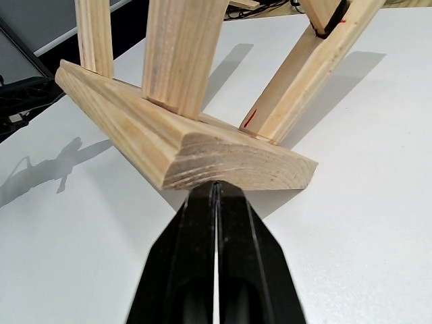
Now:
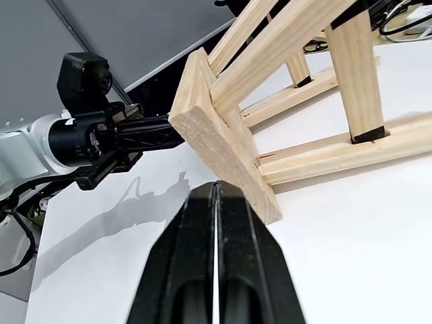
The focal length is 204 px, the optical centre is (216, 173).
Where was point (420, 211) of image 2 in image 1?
[307, 151]
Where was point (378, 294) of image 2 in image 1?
[271, 217]
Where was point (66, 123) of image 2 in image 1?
out of view
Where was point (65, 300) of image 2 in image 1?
out of view
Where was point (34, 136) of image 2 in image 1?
out of view
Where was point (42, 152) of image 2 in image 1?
out of view
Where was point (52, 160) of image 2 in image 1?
out of view
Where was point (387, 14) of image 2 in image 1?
out of view
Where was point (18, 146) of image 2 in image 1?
out of view
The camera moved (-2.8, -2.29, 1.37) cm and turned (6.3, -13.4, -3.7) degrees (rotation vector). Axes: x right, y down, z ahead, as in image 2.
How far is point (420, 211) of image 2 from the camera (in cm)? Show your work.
Same point in image 1: (307, 151)
Lens distortion: small
Without the rotation = (307, 151) rotated by (-6.3, 13.4, 3.7) degrees = (372, 180)
Disparity in x = 372 - 420 = -48 px
Pixels from centre = 372 - 216 = 156 px
Depth = (focal length * move right - pixels from centre * move ahead) / disparity = (204 * (-2.8) - 156 * 1.37) / (-48) = (-571.2 - 213.72) / (-48) = -784.92 / (-48) = 16.4 cm
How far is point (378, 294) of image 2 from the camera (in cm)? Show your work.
Same point in image 1: (271, 217)
Lens distortion: small
Without the rotation = (271, 217) rotated by (-6.3, 13.4, 3.7) degrees = (325, 253)
Disparity in x = 325 - 378 = -53 px
Pixels from centre = 325 - 216 = 109 px
Depth = (focal length * move right - pixels from centre * move ahead) / disparity = (204 * (-2.8) - 109 * 1.37) / (-53) = (-571.2 - 149.33) / (-53) = -720.53 / (-53) = 13.6 cm
